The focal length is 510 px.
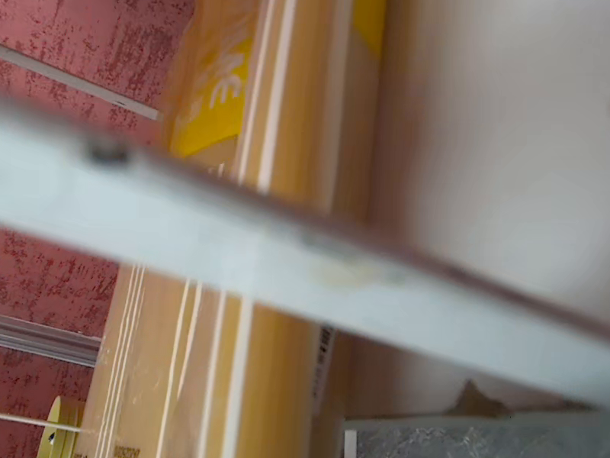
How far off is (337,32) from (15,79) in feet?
1.658

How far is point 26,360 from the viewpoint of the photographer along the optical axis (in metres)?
0.796

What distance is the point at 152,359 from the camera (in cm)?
16.8

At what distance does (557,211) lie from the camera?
0.088 meters

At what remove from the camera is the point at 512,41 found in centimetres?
10.1

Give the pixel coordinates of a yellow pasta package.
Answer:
(214, 415)

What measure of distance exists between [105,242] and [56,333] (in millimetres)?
899

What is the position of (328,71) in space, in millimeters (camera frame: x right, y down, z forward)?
(3, -22, 77)

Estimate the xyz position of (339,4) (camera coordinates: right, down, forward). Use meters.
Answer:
(0.005, -0.033, 0.082)

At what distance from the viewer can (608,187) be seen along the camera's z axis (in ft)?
0.277

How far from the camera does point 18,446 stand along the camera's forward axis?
0.723 m

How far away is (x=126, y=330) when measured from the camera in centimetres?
20.2

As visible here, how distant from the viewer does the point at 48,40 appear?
1.501ft
